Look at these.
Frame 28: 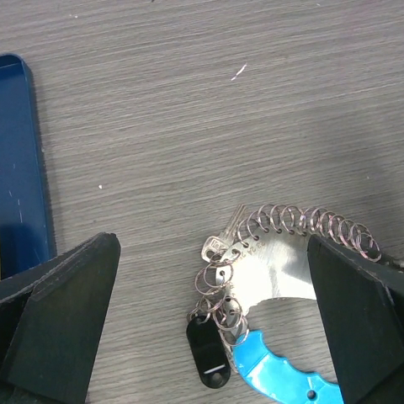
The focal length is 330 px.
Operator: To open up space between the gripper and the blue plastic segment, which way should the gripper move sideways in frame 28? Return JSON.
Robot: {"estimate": "left"}
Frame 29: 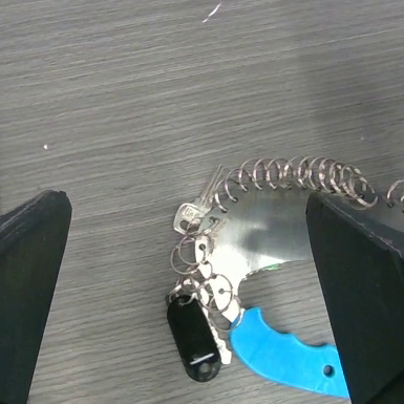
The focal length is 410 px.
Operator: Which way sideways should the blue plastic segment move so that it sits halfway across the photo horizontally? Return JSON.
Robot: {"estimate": "left"}
